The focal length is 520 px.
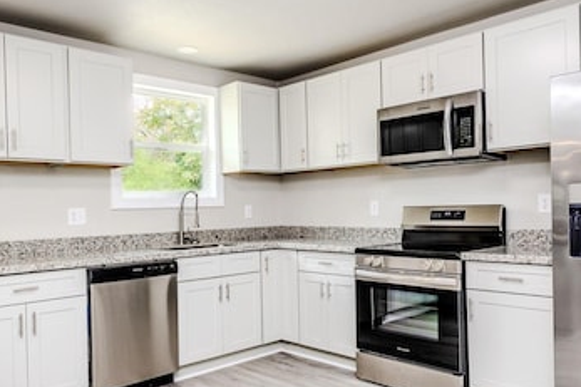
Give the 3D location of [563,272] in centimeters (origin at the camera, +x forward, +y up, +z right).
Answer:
(247, -37, 127)

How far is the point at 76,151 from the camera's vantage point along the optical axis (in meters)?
3.35

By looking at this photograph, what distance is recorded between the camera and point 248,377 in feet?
11.8

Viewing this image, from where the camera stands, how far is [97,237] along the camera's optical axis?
3.69 metres

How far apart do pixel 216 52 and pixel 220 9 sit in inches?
34.6

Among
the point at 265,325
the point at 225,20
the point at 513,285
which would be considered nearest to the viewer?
the point at 513,285

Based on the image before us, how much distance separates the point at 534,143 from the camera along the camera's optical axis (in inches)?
120

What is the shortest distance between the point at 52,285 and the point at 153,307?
0.64 meters

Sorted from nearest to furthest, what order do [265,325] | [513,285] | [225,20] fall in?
[513,285] < [225,20] < [265,325]

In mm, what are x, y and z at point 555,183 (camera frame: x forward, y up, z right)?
(2499, 43, 1242)

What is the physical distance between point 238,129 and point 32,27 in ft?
5.42

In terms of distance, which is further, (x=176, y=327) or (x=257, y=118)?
(x=257, y=118)

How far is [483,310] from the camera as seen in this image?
118 inches

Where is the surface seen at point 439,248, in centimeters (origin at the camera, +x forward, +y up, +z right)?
(344, -37, 97)

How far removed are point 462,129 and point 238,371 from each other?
2260 mm

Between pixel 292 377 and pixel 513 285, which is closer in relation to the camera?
pixel 513 285

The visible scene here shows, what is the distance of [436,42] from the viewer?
372 cm

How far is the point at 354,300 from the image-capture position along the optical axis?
3669 mm

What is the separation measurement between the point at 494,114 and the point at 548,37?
0.49 meters

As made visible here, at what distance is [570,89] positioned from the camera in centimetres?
247

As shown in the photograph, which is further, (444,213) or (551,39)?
(444,213)

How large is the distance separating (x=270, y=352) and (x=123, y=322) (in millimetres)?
1408

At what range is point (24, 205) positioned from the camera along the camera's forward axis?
11.0 ft
